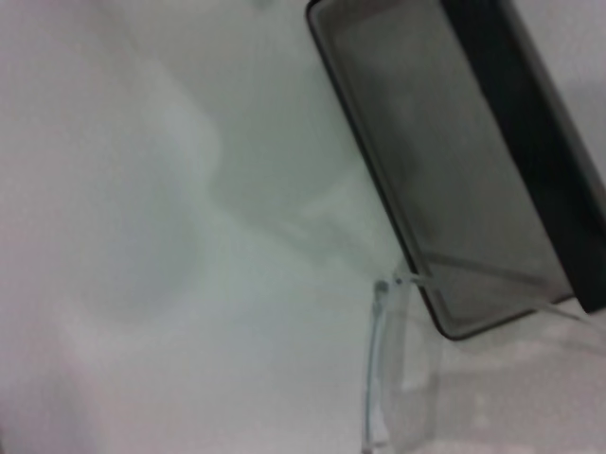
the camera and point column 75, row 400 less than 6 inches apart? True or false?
False
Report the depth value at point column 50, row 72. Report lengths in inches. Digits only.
12
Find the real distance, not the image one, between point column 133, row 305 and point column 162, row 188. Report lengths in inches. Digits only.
2
